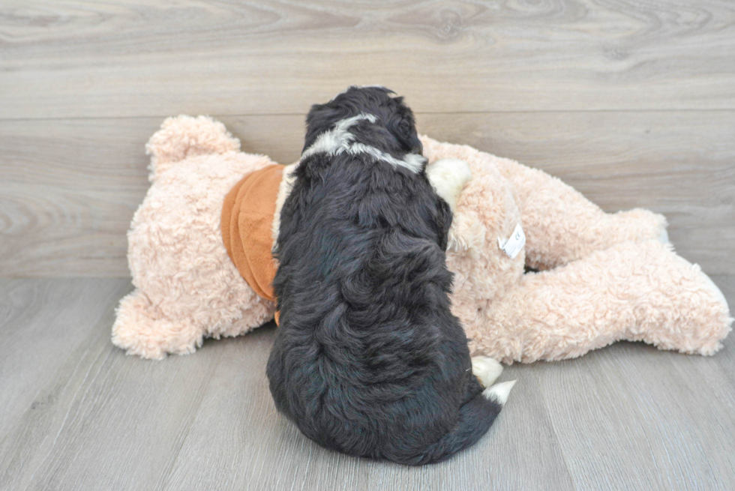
Q: What distance separates the black puppy at pixel (372, 294) from the camera in mm? Use a full sentence.
A: From the lens, the black puppy at pixel (372, 294) is about 637 mm away.
Q: Guess how far the spot at (34, 72) is from the lens. In mm, please. Use a full sentence.
A: The spot at (34, 72) lies at roughly 900 mm from the camera.
Q: I'd like the distance from the camera to the spot at (227, 241). In mm, please. Use a full sentence.
A: In this image, the depth of the spot at (227, 241) is roughly 804 mm.
Q: What is the distance between the camera and the spot at (717, 177) in mm? Use a full sentence.
A: Seen from the camera, the spot at (717, 177) lies at a depth of 901 mm.
